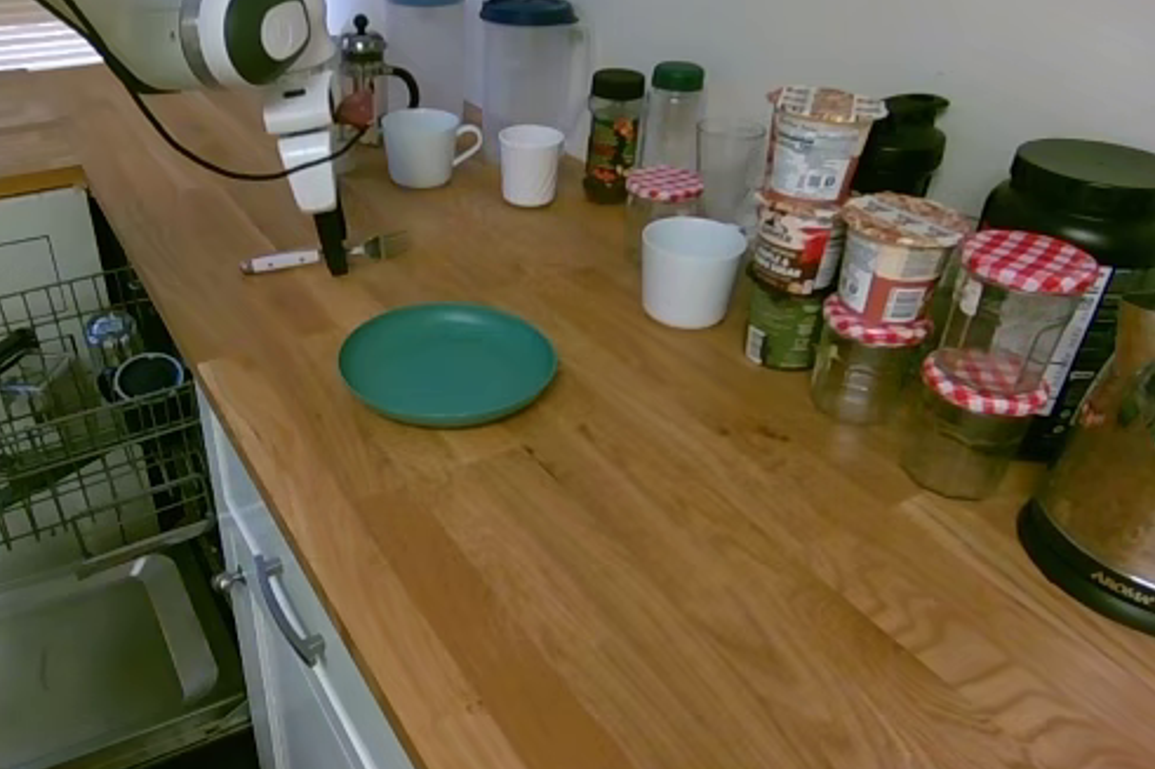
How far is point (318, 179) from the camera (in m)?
0.879
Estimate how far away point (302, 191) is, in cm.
88.3
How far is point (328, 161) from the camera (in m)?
0.872
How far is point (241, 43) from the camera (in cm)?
77.2
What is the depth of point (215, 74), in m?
0.796
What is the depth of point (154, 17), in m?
0.792
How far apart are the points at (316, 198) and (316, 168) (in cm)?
3.0
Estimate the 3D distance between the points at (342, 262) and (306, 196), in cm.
11.5
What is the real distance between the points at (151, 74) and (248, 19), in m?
0.116
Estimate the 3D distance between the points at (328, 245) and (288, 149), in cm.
13.0
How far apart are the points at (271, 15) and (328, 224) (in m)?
0.226
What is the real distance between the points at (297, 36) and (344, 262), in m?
0.248
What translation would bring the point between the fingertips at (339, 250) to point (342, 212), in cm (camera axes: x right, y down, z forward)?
0.1, -4.6, 1.7
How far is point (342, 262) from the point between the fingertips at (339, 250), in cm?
5.1
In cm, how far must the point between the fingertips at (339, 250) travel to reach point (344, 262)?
5.1
